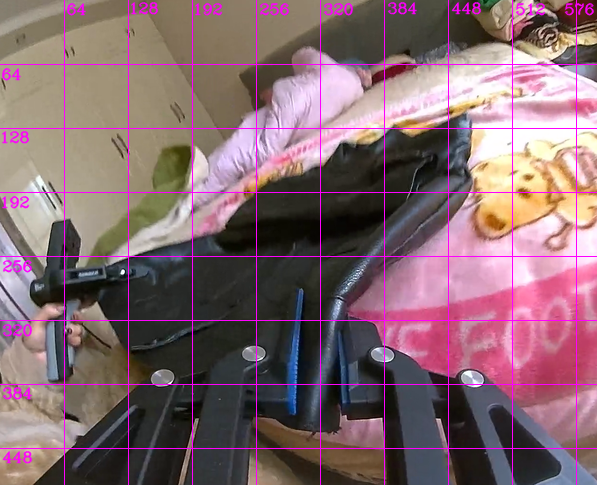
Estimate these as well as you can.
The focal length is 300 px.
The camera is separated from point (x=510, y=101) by 38.2 cm.
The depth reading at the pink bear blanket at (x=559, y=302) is 14.4 cm.
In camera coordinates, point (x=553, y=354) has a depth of 12.9 cm.
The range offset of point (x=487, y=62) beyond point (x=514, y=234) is 62.7 cm.
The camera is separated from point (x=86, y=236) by 190.9 cm.
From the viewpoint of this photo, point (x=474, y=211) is 25.6 cm away.
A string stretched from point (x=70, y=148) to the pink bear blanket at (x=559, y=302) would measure 279.0 cm.
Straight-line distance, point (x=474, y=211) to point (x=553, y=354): 16.7 cm.
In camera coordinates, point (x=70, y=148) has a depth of 181.3 cm.
